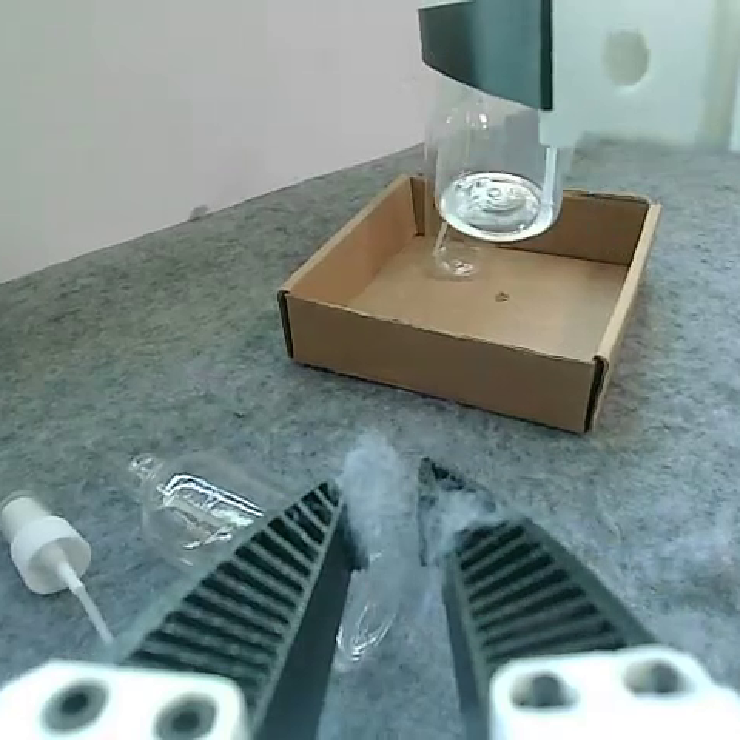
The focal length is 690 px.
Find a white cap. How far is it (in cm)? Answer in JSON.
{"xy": [42, 538], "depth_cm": 24.3}
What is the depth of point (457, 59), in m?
0.173
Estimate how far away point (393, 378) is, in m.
0.324
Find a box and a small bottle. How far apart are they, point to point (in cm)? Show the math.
Box: pixel (474, 358), depth: about 29.8 cm
Small bottle: pixel (196, 497), depth: about 28.1 cm
Difference across the image: about 12.7 cm
Depth difference = 29.8 - 28.1 = 1.7 cm
Straight-line distance = sqrt(difference across the image^2 + depth difference^2) = sqrt(12.7^2 + 1.7^2) = 12.8 cm
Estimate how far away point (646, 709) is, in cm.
7.3
